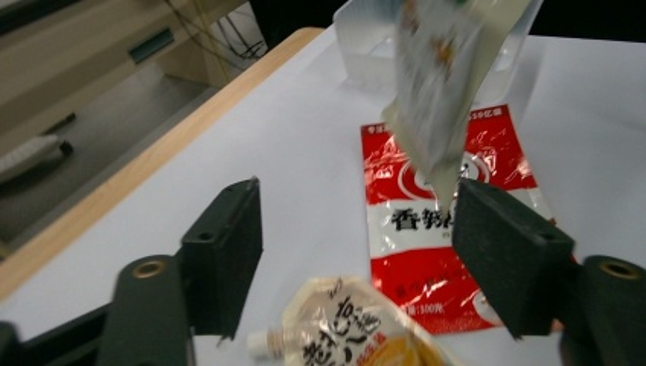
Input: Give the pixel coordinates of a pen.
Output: I can't see the pen here.
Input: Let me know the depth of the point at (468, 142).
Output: 13.5 inches
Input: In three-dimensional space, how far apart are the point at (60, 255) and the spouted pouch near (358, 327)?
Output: 13.2 inches
